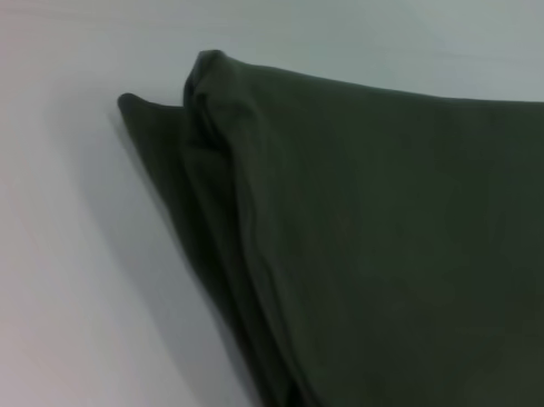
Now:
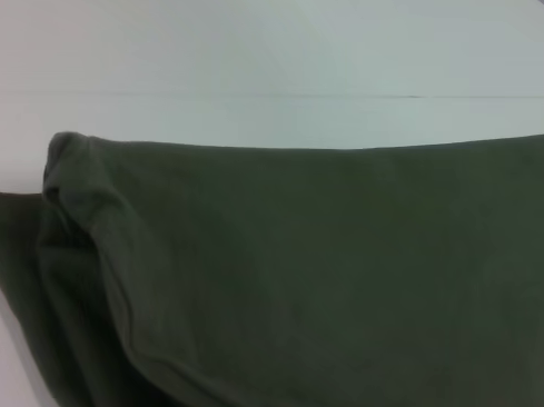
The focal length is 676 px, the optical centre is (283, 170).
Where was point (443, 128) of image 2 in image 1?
[523, 90]
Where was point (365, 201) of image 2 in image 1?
[452, 146]
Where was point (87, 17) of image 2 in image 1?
out of view
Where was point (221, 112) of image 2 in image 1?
[321, 56]
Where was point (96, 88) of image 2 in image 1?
[213, 24]
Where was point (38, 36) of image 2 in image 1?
out of view
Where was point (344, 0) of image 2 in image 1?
out of view
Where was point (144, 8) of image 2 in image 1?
out of view
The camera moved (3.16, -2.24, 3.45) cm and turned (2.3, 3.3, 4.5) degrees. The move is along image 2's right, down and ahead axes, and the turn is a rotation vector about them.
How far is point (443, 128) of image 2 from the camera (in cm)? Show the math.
Same point in image 1: (523, 90)
Lens distortion: small
Corrected for the turn = (523, 90) rotated by (-2.3, -3.3, -4.5) degrees = (473, 102)
Disparity in x = 473 - 443 = 30 px
Pixels from centre = 473 - 283 = 190 px
Depth = (focal length * move right - pixels from centre * move ahead) / disparity = (676 * 3.16 - 190 * 3.45) / 30 = (2136.16 - 655.5) / 30 = 1480.66 / 30 = 49.4 cm
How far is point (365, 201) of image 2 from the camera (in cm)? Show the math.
Same point in image 1: (452, 146)
Lens distortion: small
Corrected for the turn = (452, 146) rotated by (-2.3, -3.3, -4.5) degrees = (410, 162)
Disparity in x = 410 - 365 = 45 px
Pixels from centre = 410 - 283 = 127 px
Depth = (focal length * move right - pixels from centre * move ahead) / disparity = (676 * 3.16 - 127 * 3.45) / 45 = (2136.16 - 438.15) / 45 = 1698.01 / 45 = 37.7 cm
